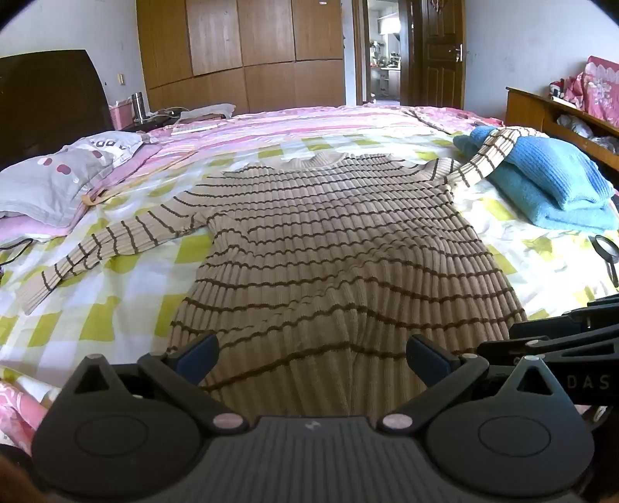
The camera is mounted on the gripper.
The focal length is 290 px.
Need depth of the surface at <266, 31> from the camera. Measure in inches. The surface at <266, 31> sits about 67.5 in away.
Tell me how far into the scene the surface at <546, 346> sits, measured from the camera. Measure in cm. 10.4 cm, roughly.
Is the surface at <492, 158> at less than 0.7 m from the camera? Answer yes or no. yes
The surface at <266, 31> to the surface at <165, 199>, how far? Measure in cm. That's roughly 218.3 cm.
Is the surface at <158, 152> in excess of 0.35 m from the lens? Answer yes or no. yes
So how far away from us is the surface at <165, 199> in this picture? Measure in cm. The depth is 45.6 cm.
